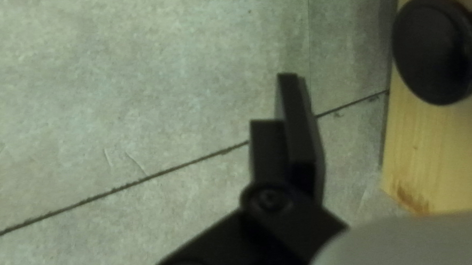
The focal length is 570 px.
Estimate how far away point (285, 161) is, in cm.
12.4
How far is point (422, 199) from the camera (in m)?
0.20
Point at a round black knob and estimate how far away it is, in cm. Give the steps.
Location: (451, 40)
Edge pixels: (440, 105), (461, 4)
Size in pixels = √((461 - 440)² + (105 - 4)²) = 103 px
Real size ≈ 2.8 cm
Depth = focal length × real size / size in pixels = 570 × 2.8 / 103 = 15.5 cm
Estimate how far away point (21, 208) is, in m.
0.17
